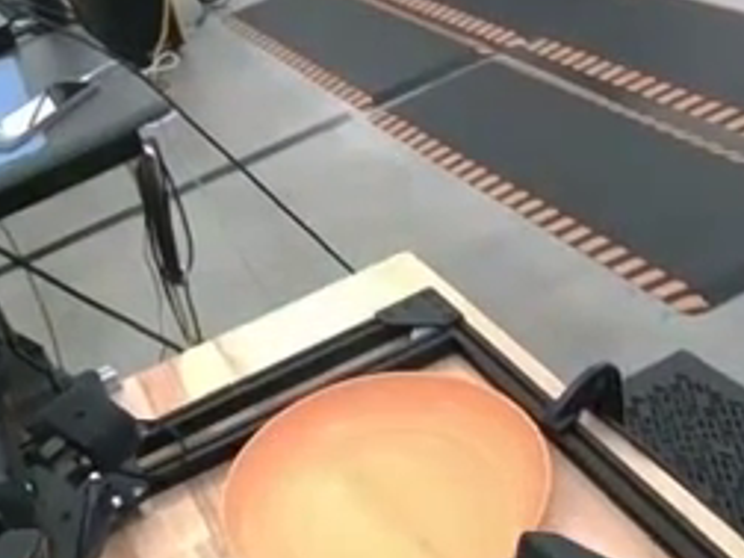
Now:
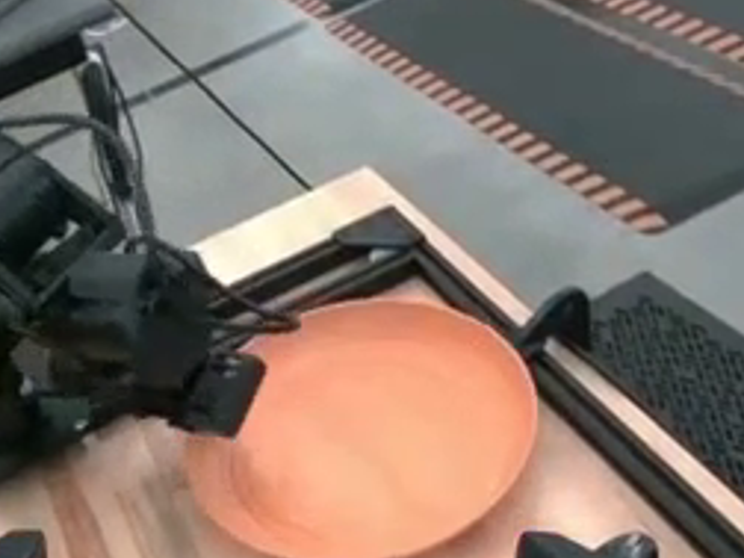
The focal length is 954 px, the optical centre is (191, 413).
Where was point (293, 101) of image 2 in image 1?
[337, 189]
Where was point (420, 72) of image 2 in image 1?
[461, 160]
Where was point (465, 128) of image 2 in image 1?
[505, 213]
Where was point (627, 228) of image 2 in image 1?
[668, 309]
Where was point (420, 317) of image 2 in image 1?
[452, 389]
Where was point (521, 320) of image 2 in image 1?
[555, 394]
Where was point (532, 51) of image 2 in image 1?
[570, 139]
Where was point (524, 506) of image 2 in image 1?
out of view
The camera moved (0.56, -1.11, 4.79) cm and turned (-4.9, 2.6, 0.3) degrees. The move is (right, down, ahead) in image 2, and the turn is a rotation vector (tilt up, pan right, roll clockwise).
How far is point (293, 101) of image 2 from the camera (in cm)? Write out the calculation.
Match in image 1: (337, 189)
Lens distortion: small
With the camera's turn undone = (337, 189) rotated by (4.9, -2.6, -0.3) degrees = (295, 102)
Disparity in x = 295 - 293 = 2 px, too small to triangulate
Depth by eye ≈ 324.1 cm
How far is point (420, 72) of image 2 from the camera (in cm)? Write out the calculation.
Match in image 1: (461, 160)
Lens distortion: small
With the camera's turn undone = (461, 160) rotated by (4.9, -2.6, -0.3) degrees = (420, 73)
Disparity in y = 73 - 72 = 1 px, too small to triangulate
Depth by eye ≈ 318.2 cm
